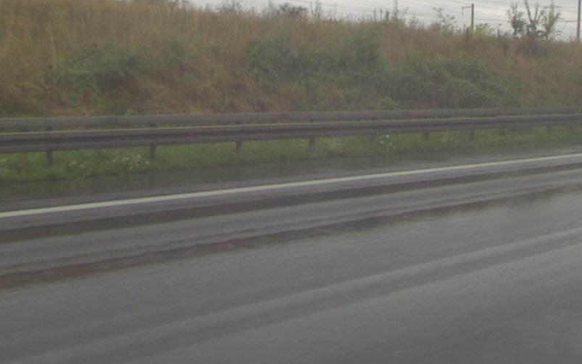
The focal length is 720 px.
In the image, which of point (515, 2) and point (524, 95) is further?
point (515, 2)

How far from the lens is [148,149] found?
13.4 m

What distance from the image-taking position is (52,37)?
18192mm

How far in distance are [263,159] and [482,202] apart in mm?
6250

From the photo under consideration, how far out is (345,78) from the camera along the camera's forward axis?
21805 millimetres

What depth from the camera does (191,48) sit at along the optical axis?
768 inches

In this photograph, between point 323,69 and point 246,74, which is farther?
point 323,69

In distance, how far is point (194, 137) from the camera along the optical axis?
1364 centimetres

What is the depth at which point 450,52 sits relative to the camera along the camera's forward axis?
28.8 m

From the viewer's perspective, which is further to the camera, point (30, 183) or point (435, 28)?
point (435, 28)

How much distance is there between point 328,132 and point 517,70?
56.9 ft

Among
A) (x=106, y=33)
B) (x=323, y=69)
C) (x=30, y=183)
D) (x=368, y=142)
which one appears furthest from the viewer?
(x=323, y=69)

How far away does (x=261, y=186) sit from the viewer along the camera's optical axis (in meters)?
10.5

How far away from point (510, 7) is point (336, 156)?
2297cm

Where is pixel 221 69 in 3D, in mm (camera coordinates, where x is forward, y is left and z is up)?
(19870, 1936, 2997)

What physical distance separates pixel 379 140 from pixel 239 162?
4.35m

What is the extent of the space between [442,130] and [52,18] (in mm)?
10752

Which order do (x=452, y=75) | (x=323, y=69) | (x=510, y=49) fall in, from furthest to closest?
(x=510, y=49), (x=452, y=75), (x=323, y=69)

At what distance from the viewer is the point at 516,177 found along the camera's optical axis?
11.7 metres

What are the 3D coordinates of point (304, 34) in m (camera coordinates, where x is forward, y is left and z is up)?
(23.48, -0.47, 4.67)

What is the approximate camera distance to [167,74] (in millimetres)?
18596

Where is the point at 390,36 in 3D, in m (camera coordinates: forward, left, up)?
(27.64, -3.87, 5.42)

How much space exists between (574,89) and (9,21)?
2317cm
